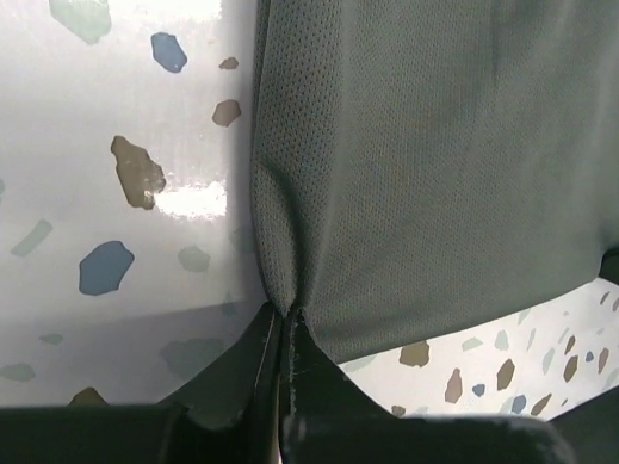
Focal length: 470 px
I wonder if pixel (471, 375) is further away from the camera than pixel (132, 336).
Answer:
yes
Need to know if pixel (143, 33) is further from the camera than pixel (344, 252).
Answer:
no
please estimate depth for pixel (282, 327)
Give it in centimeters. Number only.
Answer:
11.9
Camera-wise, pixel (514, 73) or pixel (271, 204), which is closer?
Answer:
pixel (271, 204)
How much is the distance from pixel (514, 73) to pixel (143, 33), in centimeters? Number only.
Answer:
13.3
